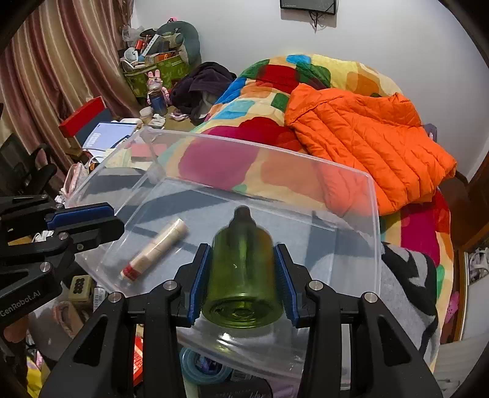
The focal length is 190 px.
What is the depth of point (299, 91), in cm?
49.2
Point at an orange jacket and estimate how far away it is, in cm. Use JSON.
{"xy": [366, 137], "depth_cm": 32.0}
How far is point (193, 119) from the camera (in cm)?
83.8
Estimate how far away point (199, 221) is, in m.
0.201
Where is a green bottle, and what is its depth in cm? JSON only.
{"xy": [241, 272], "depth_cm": 9.4}
